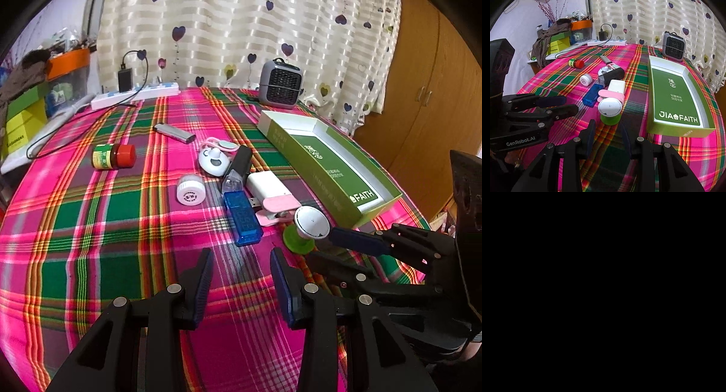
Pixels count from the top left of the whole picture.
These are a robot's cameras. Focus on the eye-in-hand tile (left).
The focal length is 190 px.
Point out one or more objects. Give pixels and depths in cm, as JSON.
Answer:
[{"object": "round tabletop", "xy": [90, 241], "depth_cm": 12.7}, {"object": "silver lighter", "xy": [175, 133], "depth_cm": 25.3}, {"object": "grey heater", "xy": [281, 83], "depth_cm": 40.4}, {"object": "red-lidded jar", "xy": [113, 156], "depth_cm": 17.5}]

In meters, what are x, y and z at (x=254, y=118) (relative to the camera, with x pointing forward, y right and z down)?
(0.363, 0.029, -0.183)

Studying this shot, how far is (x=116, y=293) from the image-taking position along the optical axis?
0.348 ft

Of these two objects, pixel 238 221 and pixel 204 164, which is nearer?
pixel 238 221

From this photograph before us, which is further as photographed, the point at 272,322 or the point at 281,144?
the point at 281,144

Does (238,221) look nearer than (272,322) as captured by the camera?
No

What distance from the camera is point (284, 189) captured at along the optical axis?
187mm

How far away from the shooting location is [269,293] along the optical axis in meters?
0.13

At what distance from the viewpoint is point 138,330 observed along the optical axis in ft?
0.20

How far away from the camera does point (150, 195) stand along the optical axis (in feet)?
0.57

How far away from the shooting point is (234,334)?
0.11m

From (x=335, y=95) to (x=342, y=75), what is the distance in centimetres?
12.1

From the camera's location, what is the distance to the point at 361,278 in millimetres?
95

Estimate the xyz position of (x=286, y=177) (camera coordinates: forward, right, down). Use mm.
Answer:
(235, 60, -35)

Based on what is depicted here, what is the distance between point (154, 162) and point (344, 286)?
0.24 metres

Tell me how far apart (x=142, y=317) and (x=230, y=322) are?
0.07m

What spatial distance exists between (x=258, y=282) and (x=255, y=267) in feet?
0.04

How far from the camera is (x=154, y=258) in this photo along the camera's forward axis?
0.13m
